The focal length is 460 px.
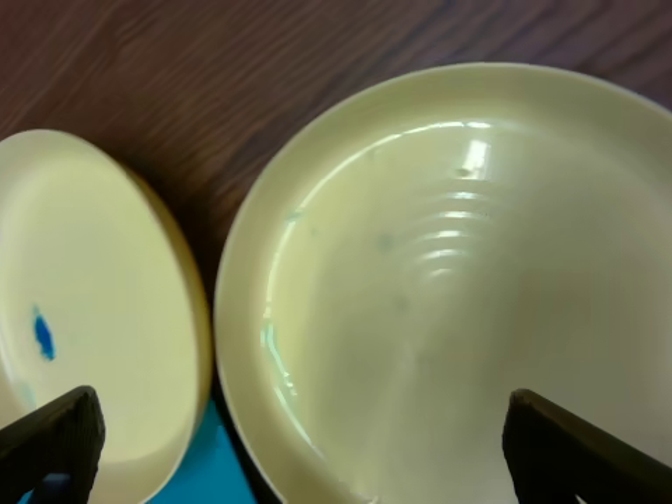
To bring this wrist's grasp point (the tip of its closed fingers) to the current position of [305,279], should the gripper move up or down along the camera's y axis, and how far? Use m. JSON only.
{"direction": "up", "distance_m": 0.023}

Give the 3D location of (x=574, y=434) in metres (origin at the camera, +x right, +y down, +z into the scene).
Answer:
(0.038, 0.029, 0.076)

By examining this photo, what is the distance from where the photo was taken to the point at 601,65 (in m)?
0.16

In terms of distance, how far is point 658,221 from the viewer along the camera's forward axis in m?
0.15

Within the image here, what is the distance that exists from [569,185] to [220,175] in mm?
144

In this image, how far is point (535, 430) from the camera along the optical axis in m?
0.09

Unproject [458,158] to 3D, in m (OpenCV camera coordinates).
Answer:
(0.044, -0.034, 0.168)

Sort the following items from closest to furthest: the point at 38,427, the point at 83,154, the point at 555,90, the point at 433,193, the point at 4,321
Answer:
the point at 38,427, the point at 555,90, the point at 433,193, the point at 83,154, the point at 4,321

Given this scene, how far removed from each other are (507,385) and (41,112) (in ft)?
0.92

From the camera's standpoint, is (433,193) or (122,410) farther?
(122,410)

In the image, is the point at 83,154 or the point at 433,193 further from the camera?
the point at 83,154

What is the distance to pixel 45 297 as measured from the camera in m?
0.24

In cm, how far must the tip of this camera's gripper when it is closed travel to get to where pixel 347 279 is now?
9.5

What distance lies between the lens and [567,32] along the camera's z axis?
163mm

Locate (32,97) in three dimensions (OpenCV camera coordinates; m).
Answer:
(-0.178, -0.091, 0.252)

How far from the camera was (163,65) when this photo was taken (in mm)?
220

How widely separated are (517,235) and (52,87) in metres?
0.26

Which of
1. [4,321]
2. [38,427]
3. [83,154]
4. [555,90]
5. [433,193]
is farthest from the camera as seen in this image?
[4,321]

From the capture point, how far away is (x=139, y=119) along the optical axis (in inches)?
8.91

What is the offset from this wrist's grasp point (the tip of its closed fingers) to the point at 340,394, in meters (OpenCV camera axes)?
(0.009, 0.025, 0.098)

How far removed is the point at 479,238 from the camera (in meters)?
0.17

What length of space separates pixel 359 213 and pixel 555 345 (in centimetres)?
8.5

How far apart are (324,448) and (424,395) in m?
0.05

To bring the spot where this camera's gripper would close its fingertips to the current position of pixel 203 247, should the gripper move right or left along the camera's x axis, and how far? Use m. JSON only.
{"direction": "left", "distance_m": 0.057}

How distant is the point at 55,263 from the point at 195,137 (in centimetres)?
10.8

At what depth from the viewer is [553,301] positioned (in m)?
0.17

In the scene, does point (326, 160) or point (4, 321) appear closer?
point (326, 160)
